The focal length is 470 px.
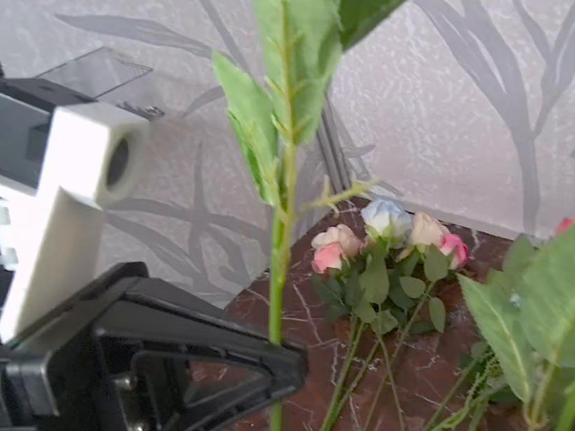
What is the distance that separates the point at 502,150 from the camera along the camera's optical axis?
678 mm

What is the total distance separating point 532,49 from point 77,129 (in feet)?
1.881

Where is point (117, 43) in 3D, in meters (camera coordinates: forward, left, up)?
(0.686, 0.227, 0.216)

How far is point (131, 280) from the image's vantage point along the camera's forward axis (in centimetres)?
22.3

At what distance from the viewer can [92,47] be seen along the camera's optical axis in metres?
0.668

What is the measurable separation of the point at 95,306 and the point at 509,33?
1.907ft

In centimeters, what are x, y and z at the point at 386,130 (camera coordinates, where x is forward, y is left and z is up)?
(82.9, -17.6, 13.6)

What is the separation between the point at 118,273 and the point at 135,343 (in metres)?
0.060

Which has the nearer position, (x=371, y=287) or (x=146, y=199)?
(x=371, y=287)

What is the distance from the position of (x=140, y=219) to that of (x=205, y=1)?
0.326 m

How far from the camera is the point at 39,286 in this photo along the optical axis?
186 mm

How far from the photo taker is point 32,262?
7.02 inches

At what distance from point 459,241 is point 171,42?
19.65 inches

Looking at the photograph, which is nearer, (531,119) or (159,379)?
(159,379)

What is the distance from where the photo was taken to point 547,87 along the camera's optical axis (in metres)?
0.582

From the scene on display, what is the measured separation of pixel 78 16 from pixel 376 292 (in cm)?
51.4

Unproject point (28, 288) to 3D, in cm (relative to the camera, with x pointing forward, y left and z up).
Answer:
(18.1, 9.3, -2.6)

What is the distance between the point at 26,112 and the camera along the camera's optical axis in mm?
171

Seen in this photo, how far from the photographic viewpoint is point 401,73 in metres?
0.743

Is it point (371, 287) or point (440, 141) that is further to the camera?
point (440, 141)

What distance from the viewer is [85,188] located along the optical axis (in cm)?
17.4

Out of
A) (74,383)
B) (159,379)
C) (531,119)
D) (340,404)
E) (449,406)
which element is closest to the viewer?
(74,383)

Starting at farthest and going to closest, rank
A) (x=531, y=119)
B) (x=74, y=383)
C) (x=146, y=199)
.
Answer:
(x=146, y=199)
(x=531, y=119)
(x=74, y=383)
